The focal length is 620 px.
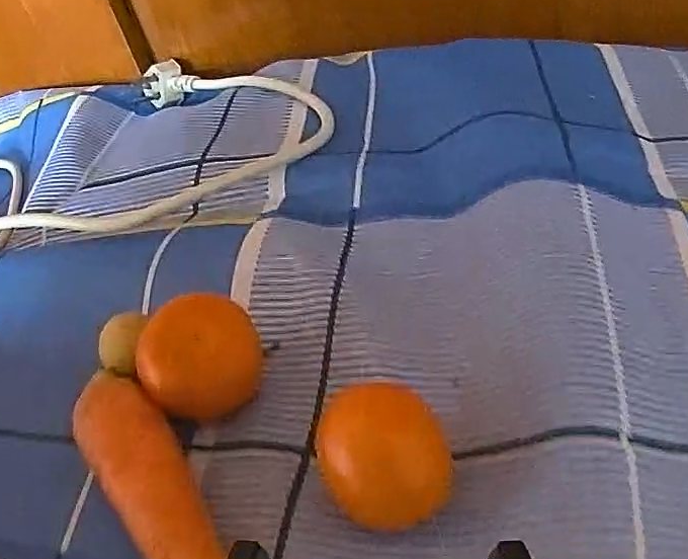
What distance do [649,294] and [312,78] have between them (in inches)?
9.01

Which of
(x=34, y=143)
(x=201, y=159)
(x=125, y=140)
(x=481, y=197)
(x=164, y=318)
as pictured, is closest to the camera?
(x=164, y=318)

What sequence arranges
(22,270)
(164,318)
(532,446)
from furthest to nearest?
(22,270) → (164,318) → (532,446)

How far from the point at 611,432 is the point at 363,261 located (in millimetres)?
110

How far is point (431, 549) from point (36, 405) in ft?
0.533

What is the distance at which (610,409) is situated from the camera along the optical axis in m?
0.159

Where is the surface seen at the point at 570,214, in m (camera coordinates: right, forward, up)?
(0.081, 0.214, 0.026)

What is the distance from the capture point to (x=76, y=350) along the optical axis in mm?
232

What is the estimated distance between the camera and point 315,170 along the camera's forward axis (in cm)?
27.9

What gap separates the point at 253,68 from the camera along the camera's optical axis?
0.399 meters

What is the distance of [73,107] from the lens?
381 millimetres

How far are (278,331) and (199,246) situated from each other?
60 mm

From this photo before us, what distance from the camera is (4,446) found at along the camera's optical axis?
0.683 ft

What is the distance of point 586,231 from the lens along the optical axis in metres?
0.207

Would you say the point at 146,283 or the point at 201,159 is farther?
the point at 201,159

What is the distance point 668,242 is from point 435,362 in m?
0.098

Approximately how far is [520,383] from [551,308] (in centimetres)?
3.0

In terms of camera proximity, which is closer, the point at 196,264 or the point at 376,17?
the point at 196,264

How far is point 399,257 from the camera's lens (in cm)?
22.7

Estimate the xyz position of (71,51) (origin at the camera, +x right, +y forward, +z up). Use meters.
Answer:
(-0.195, 0.399, 0.171)

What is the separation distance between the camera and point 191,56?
1.303 ft

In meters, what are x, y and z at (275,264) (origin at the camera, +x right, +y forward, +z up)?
(-0.026, 0.235, 0.006)

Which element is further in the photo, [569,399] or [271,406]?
[271,406]
